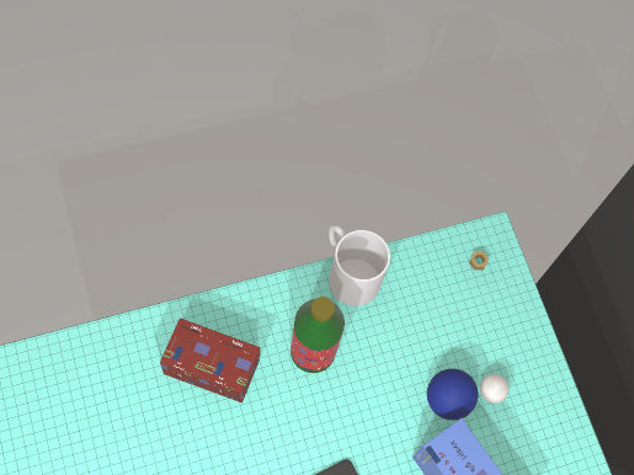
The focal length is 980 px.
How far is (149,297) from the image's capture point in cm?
218.0

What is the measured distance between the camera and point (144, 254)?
2.22 metres

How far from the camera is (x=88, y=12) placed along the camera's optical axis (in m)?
2.44

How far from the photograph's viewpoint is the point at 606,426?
76.35 inches

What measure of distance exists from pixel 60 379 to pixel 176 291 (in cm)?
78.0

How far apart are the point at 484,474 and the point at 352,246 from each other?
0.38 m

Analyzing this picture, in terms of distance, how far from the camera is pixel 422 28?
249.5cm

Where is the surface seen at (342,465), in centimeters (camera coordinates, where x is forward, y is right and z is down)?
(138.5, 3.7, 32.4)

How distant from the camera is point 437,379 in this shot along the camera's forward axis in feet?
4.56

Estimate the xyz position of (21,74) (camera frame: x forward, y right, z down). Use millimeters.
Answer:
(2368, -696, -385)

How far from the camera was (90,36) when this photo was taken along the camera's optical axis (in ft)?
7.94

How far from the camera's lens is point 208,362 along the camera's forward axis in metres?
1.37

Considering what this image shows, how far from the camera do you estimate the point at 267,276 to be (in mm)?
1494

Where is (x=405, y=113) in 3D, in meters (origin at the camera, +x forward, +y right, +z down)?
(2.398, 0.217, -0.304)
